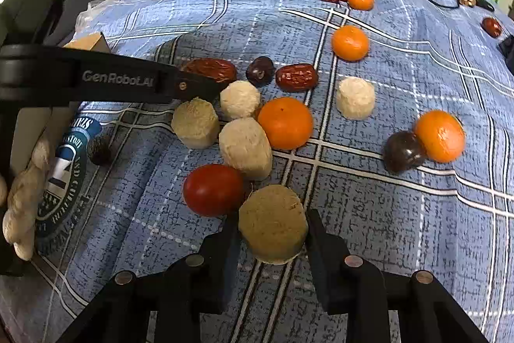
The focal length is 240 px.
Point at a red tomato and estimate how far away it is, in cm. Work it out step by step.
Position in the image: (213, 189)
Endpoints: (214, 217), (218, 164)
Size in pixels = √((218 - 214)² + (217 - 164)²) = 53 px
Physical size ≈ 2.7 cm
Depth = focal length · physical size / size in pixels = 240 · 2.7 / 53 = 12.2 cm
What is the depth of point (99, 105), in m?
0.202
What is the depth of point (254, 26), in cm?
20.9
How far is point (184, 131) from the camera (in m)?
0.144
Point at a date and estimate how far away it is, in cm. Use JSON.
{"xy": [212, 69], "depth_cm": 17.4}
